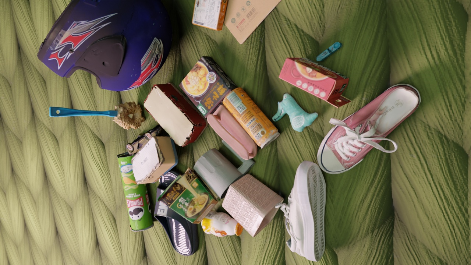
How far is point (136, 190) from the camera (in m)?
0.99
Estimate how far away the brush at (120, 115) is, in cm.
91.6
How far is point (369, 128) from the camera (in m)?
0.60
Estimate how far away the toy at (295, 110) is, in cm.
74.6
